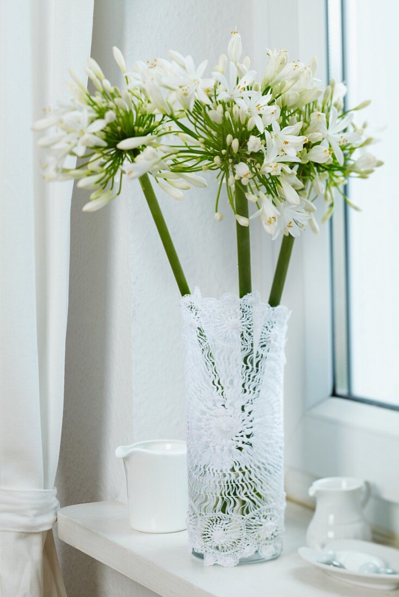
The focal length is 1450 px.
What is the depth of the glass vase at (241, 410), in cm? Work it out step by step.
Edge pixels: (234, 295), (234, 565)
Actual span ≈ 29.2 cm
Span in pixels = 565 − 295 = 270 px
Depth = focal length × actual span / span in pixels = 1450 × 29.2 / 270 = 156.8 cm
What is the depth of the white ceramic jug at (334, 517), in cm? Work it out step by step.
Edge pixels: (321, 478), (321, 547)
Actual span ≈ 7.9 cm
Span in pixels = 547 − 478 = 69 px
Depth = focal length × actual span / span in pixels = 1450 × 7.9 / 69 = 166.0 cm
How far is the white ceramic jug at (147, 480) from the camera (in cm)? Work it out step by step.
Edge pixels: (151, 440), (151, 533)
Actual span ≈ 10.4 cm
Span in pixels = 533 − 440 = 93 px
Depth = focal length × actual span / span in pixels = 1450 × 10.4 / 93 = 162.2 cm
